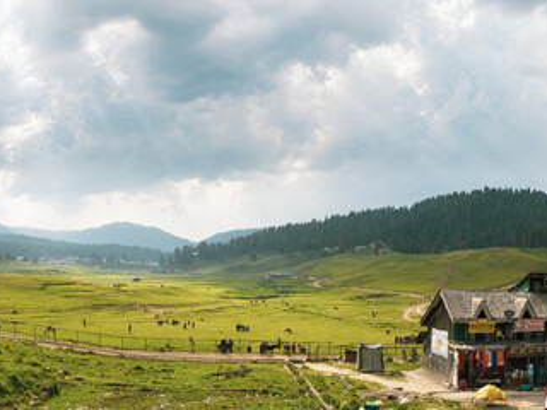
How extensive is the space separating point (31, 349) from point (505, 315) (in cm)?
3847

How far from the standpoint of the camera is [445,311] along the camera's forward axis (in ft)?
172

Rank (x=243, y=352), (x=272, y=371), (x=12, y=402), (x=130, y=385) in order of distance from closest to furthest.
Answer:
(x=12, y=402) → (x=130, y=385) → (x=272, y=371) → (x=243, y=352)

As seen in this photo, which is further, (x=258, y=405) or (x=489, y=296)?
(x=489, y=296)

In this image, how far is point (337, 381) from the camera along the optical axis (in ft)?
159

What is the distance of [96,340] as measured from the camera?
7283 centimetres

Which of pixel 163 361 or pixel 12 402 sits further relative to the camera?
pixel 163 361

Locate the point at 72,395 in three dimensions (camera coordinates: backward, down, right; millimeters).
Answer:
(-39311, 11281, -11635)

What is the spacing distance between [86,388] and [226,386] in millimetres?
8747

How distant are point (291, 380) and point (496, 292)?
20.2 meters

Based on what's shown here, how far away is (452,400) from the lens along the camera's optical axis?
41984 millimetres

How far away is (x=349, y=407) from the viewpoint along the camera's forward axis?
122ft

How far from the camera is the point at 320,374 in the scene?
5130cm

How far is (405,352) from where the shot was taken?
6571 centimetres

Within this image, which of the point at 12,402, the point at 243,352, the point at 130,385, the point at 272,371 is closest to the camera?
the point at 12,402

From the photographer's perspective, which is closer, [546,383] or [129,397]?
[129,397]

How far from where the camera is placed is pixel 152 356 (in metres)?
63.5

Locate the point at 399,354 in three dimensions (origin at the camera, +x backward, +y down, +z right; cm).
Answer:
(-6600, 1611, 1348)

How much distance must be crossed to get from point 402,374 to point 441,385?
476 centimetres

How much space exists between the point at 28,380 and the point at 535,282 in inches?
1628

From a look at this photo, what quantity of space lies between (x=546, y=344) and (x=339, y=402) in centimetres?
2167

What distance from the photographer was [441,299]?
51.9 metres

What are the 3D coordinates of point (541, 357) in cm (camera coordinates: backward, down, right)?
(-5059, 1311, 2270)
